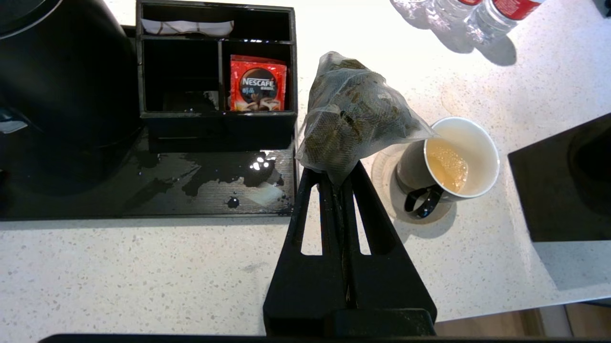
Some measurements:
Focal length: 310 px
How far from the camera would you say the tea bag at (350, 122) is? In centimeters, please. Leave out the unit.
11.1
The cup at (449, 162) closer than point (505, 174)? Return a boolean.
true
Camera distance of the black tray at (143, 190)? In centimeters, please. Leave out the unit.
35.4
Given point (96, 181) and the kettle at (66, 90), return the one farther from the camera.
point (96, 181)
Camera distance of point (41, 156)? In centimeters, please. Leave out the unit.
34.3
